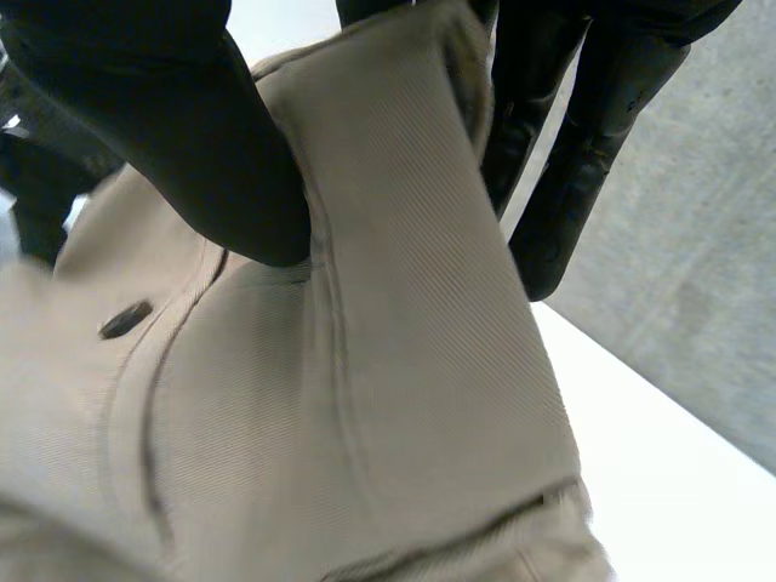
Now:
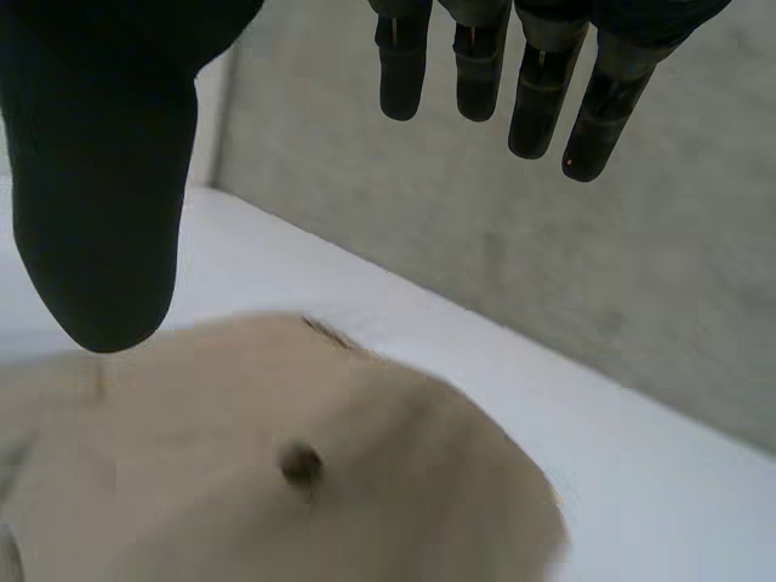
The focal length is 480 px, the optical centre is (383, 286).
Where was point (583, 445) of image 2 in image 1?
out of view
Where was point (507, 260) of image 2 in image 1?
[707, 327]
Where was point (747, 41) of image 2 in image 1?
out of view
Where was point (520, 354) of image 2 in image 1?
[704, 452]
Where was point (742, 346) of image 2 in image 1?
out of view
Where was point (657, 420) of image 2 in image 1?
out of view
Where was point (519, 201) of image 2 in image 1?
[745, 260]
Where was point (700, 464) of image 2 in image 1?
out of view
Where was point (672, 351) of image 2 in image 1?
out of view
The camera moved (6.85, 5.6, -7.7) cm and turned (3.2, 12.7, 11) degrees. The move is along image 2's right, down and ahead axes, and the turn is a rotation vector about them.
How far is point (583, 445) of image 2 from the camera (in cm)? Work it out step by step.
In image 1: out of view, so can't triangulate
Depth by eye ~ 48.8 cm
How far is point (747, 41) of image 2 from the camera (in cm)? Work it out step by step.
In image 1: out of view, so can't triangulate
Depth by eye ~ 49.2 cm
